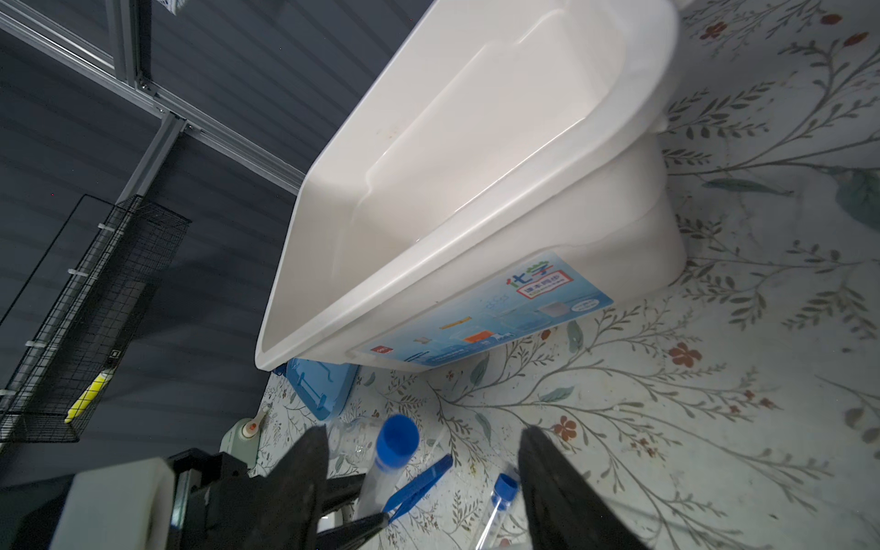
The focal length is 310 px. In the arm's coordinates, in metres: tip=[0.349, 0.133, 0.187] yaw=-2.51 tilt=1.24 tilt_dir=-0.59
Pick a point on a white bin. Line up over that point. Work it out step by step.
White bin: pixel (484, 218)
Going straight down, the gripper lands at: (617, 474)
Offset right in the picture ~ 0.033 m, ignoring height (the point only appears left of the landing spot because of the viewpoint)
Offset up in the picture ~ 0.067 m
Picture right, in the arm's axes = (cos(yaw), sin(yaw)) = (cos(-2.51), sin(-2.51)) = (-0.807, -0.590)
Picture up, in the arm's axes = (-sin(yaw), cos(yaw)) = (0.590, -0.807)
Move = offset right * picture right + offset up * picture up = 0.033 * (-0.807, -0.590) + 0.067 * (0.590, -0.807) = (0.013, -0.074) m
New position = tip + move = (0.349, 0.133) + (0.013, -0.074) = (0.362, 0.059) m
Length of the move = sqrt(0.013**2 + (-0.074)**2) = 0.075 m
Lined up to begin with (within 0.02 m)? 0.075 >= 0.02, so no
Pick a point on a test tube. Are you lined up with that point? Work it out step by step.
Test tube: pixel (505, 489)
Going straight down, the gripper lands at: (617, 474)
Offset right in the picture ~ -0.082 m
Offset up in the picture ~ -0.004 m
Picture right, in the arm's axes = (cos(yaw), sin(yaw)) = (cos(-2.51), sin(-2.51)) = (-0.807, -0.590)
Picture up, in the arm's axes = (-sin(yaw), cos(yaw)) = (0.590, -0.807)
Move = offset right * picture right + offset up * picture up = -0.082 * (-0.807, -0.590) + (-0.004) * (0.590, -0.807) = (0.064, 0.052) m
New position = tip + move = (0.349, 0.133) + (0.064, 0.052) = (0.413, 0.185) m
Length of the move = sqrt(0.064**2 + 0.052**2) = 0.082 m
Lined up (within 0.02 m)? 0.082 >= 0.02, so no
